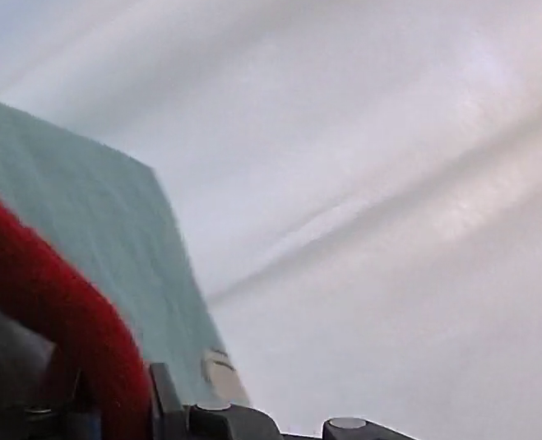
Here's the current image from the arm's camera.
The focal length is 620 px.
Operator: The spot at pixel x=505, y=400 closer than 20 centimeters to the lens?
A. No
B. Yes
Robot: A. No
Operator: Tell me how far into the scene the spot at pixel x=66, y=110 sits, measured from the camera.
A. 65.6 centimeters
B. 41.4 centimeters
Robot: B. 41.4 centimeters
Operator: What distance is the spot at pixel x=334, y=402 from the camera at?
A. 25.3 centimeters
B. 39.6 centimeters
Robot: B. 39.6 centimeters
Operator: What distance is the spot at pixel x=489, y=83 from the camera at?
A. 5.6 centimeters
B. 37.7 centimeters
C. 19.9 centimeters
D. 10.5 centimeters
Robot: B. 37.7 centimeters
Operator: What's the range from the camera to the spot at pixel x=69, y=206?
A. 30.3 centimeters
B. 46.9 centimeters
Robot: A. 30.3 centimeters
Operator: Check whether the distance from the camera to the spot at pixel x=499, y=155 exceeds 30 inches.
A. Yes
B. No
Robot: B. No
